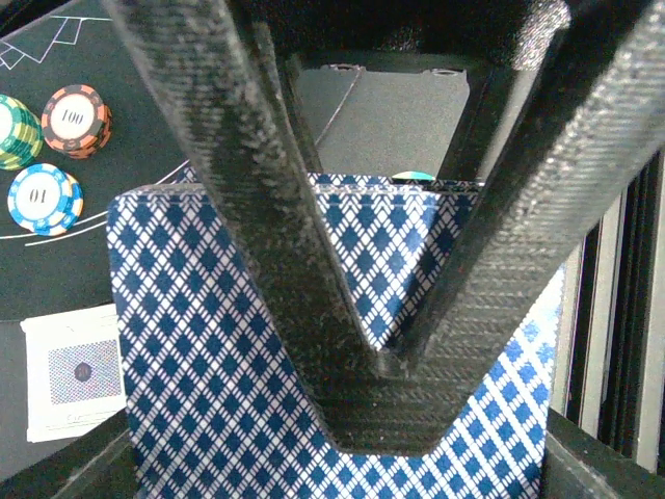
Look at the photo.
To push the white card seen at (75,373) away from the blue-and-white diamond-patterned card seen at (224,426), should I put my hand on the left or right side of the white card seen at (75,373), as seen from the camera?
right
A time-of-flight sensor at the camera times light round trips. Which gives the longer round trip: the blue-white chip seen at (40,192) or the blue-and-white diamond-patterned card seen at (224,426)?
the blue-white chip
Would the blue-and-white diamond-patterned card seen at (224,426) need a longer hook than the blue-white chip seen at (40,192) to pull it in to the camera?
no
In pixel coordinates where y counts downward from the top row, which of the blue-and-white diamond-patterned card seen at (224,426) or the blue-white chip seen at (40,192) has the smaller y value?
the blue-white chip
Suppose the picture is reflected across a vertical line. Would the blue-white chip seen at (40,192) then sit to the left or right of the blue-and-white diamond-patterned card seen at (224,426)?
right
After rotating the image 180 degrees, would the blue-and-white diamond-patterned card seen at (224,426) be shown higher than the blue-white chip seen at (40,192)?
yes
